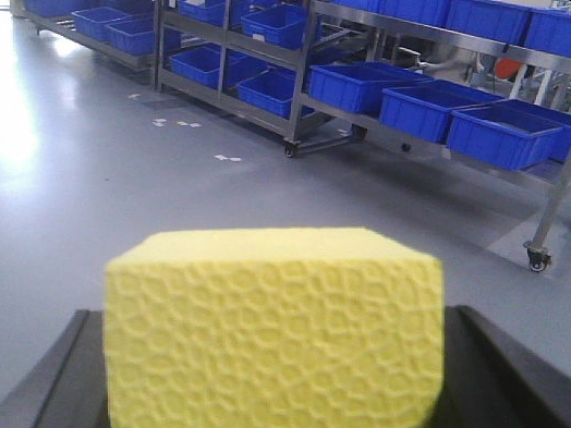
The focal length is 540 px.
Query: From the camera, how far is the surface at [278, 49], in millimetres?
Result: From where the picture was taken, the surface at [278, 49] is about 2910 mm away.
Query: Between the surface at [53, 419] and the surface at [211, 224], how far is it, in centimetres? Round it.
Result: The surface at [211, 224] and the surface at [53, 419] are 216 cm apart.
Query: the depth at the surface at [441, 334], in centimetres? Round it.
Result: The distance between the lens and the surface at [441, 334] is 9 cm.
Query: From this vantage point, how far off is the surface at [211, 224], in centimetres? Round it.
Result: The estimated depth of the surface at [211, 224] from the camera is 222 cm.
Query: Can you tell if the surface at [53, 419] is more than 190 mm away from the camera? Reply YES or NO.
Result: NO
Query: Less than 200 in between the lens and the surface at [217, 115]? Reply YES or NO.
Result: YES
